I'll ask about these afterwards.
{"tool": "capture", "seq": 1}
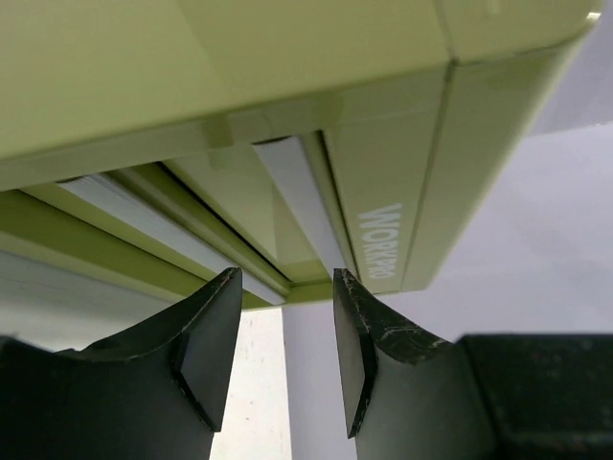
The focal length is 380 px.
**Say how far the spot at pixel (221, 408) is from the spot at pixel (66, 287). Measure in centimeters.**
12.3 cm

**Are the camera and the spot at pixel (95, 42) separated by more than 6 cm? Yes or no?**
yes

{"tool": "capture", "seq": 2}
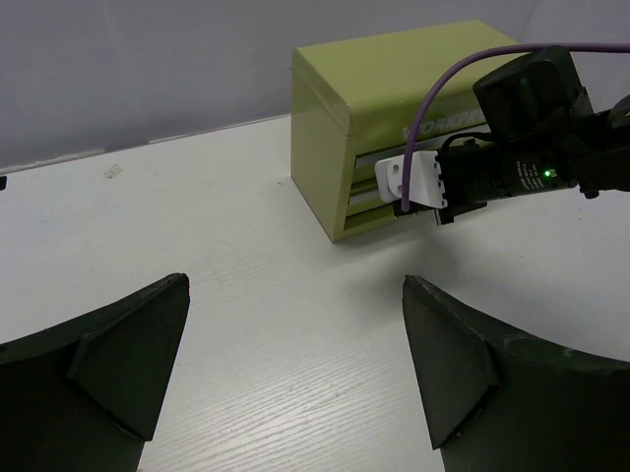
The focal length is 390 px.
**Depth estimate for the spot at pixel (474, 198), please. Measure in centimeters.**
39.6 cm

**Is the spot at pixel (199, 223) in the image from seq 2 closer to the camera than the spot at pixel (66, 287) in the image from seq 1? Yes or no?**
no

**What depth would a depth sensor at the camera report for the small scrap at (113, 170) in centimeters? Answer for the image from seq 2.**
60.7 cm

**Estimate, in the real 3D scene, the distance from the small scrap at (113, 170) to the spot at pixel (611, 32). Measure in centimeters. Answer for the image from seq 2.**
89.4 cm

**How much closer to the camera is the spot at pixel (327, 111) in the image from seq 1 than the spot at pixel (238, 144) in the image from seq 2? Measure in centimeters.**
57.5 cm

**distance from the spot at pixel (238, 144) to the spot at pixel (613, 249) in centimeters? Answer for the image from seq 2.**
59.5 cm

